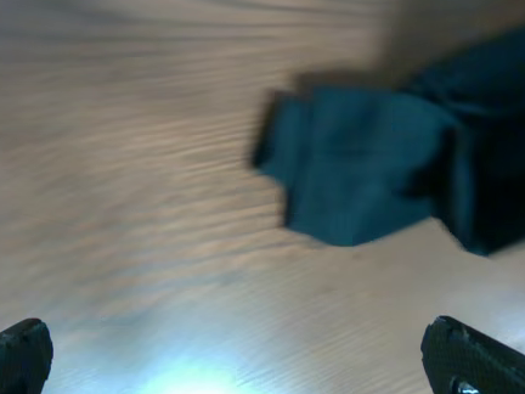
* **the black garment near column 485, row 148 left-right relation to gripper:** Right.
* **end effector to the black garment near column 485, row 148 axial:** 30.1 cm.
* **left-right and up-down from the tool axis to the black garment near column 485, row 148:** Right by 24.5 cm / down by 5.5 cm.
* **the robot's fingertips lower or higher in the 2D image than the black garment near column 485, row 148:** Lower.
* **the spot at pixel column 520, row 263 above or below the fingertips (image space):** Above.
